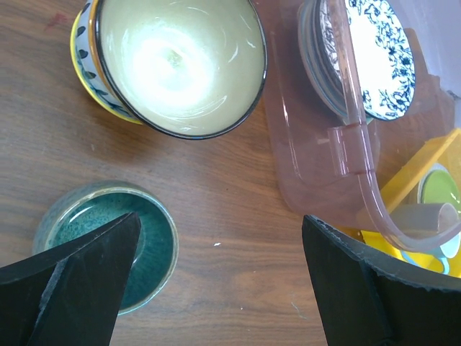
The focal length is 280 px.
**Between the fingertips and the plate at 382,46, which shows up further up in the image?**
the plate at 382,46

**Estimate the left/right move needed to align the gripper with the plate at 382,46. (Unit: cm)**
24.5 centimetres right

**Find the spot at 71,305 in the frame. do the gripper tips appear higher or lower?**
higher

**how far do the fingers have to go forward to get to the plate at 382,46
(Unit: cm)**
about 36.5 centimetres

